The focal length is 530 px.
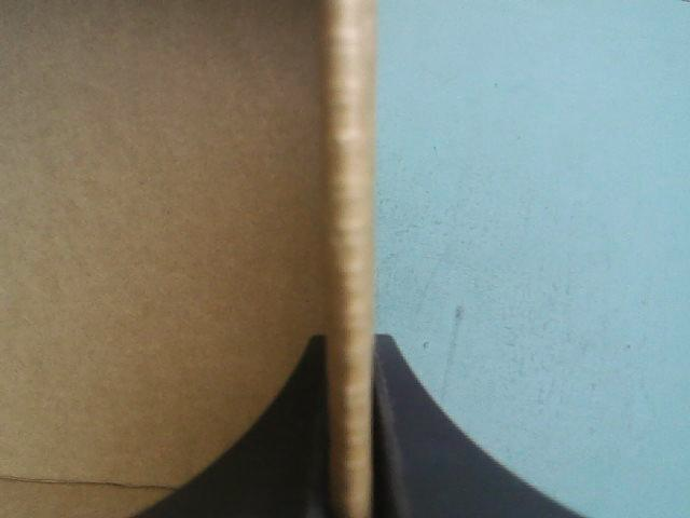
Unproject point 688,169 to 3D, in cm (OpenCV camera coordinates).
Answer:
(30.0, -5.6, 46.8)

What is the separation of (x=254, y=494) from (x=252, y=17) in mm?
138

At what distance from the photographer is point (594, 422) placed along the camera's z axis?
0.400m

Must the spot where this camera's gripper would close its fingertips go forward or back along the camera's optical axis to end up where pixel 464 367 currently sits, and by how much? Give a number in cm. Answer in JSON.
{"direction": "forward", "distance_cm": 28.8}

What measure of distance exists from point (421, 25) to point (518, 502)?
502mm

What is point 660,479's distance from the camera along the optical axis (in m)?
0.388

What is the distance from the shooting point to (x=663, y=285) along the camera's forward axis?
0.435 m

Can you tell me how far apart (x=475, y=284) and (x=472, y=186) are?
8.6 cm

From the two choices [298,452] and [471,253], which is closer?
[298,452]

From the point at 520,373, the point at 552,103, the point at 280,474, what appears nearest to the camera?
the point at 280,474

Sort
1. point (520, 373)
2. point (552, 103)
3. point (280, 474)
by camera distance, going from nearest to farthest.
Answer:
point (280, 474) → point (520, 373) → point (552, 103)

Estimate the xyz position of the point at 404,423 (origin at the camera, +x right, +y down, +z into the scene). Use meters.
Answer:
(0.009, 0.029, 0.083)

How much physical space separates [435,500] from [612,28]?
562 millimetres

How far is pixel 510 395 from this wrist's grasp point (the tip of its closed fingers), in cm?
32.1

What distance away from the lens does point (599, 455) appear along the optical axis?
15.45 inches

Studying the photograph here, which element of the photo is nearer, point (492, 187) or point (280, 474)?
point (280, 474)

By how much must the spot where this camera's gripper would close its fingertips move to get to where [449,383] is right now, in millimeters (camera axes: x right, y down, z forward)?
(79, 81, 284)

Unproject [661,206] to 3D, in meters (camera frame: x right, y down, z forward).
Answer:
(0.270, -0.023, 0.457)

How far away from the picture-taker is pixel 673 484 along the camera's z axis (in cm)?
38.7

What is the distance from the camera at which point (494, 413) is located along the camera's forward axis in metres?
0.400

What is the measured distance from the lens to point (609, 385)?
16.10 inches

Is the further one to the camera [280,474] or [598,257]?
[598,257]

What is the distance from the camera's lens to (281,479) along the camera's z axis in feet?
0.220

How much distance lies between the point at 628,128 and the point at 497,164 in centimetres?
12.5

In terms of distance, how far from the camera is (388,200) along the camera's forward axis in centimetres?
45.1

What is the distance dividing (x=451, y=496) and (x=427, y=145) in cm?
42.5

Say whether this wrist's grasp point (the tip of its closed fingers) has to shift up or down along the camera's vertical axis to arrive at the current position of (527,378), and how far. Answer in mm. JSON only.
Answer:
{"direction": "down", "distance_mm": 78}
